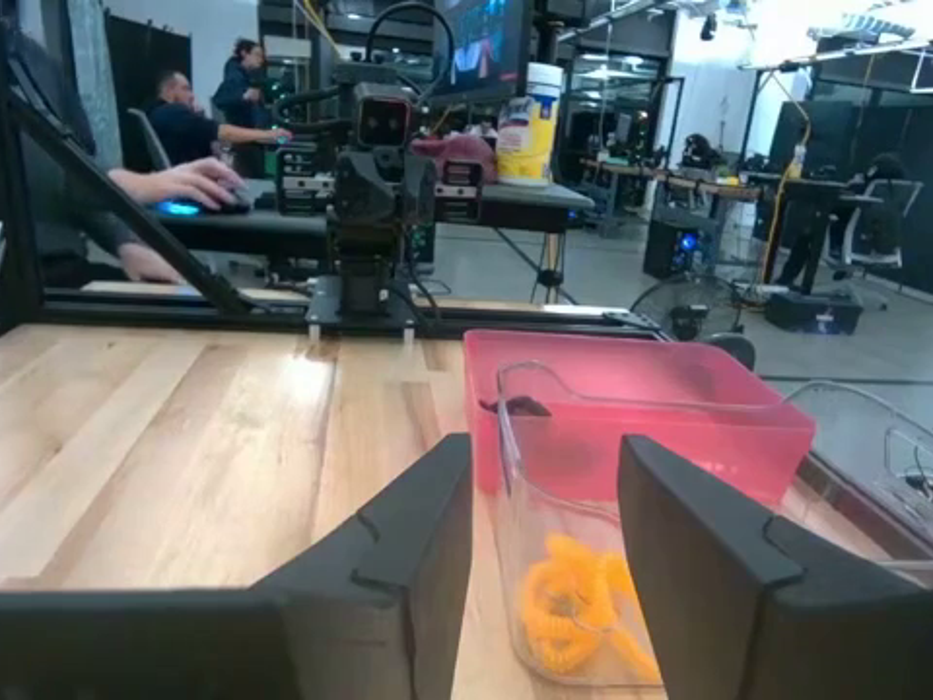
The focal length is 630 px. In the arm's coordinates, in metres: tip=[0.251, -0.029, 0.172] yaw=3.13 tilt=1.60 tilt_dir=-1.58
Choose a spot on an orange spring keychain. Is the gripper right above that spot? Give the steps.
Orange spring keychain: at (572, 582)
Where the gripper would land: below the image
Error right in the image ≈ 0.049 m
Error up in the image ≈ 0.178 m
Image right, in the arm's axes = (cos(yaw), sin(yaw)) = (cos(3.13), sin(3.13)) = (-1.000, 0.012)
Image up, in the arm's axes = (-sin(yaw), cos(yaw)) = (-0.012, -1.000)
Move = error right * image right + error up * image up = 0.049 * (-1.000, 0.012) + 0.178 * (-0.012, -1.000) = (-0.051, -0.177) m
Goal = tip + move = (0.251, -0.029) + (-0.051, -0.177) = (0.200, -0.206) m
Distance to move = sqrt((-0.051)^2 + (-0.177)^2) = 0.184 m
Lined up (within 0.02 m)? 0.184 >= 0.02, so no
